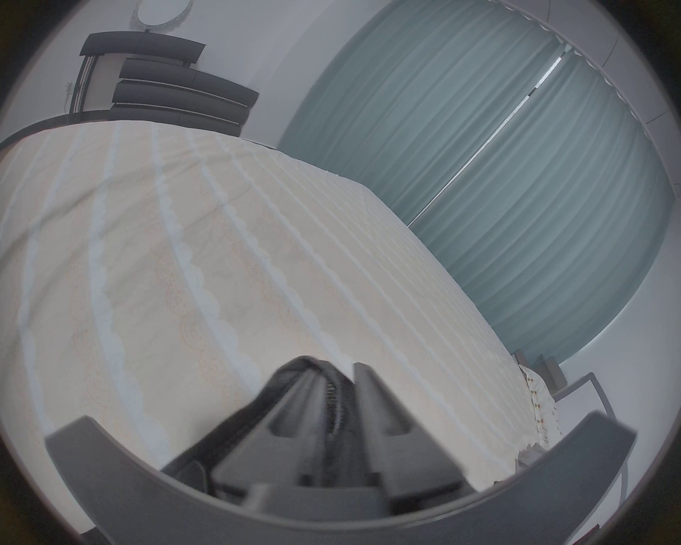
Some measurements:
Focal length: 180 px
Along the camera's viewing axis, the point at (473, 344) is 0.43 metres out.
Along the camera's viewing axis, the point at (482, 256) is 1.04 metres out.
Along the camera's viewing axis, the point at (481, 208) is 0.98 metres out.
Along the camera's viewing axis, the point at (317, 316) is 0.19 metres out.
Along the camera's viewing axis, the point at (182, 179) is 0.18 metres out.
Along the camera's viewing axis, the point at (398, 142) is 1.16 metres out.
